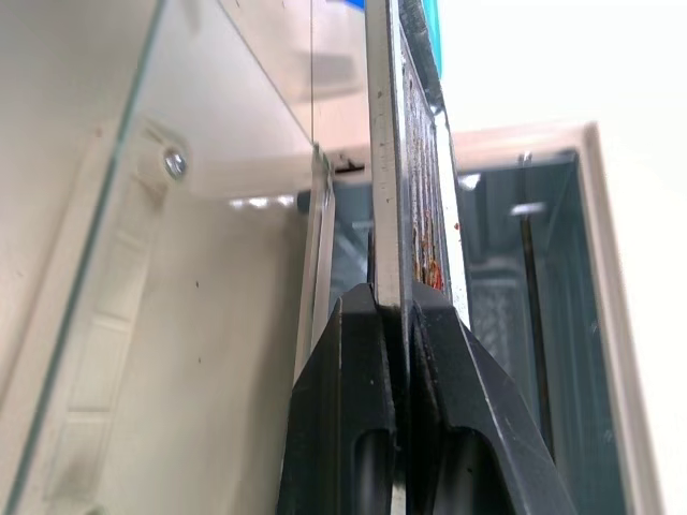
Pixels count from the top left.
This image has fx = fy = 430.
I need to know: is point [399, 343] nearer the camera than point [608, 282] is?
Yep
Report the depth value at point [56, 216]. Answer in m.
0.146
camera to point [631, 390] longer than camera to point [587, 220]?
Nope
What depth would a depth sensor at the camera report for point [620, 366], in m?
0.192
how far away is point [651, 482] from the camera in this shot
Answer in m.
0.176
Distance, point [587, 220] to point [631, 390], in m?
0.085
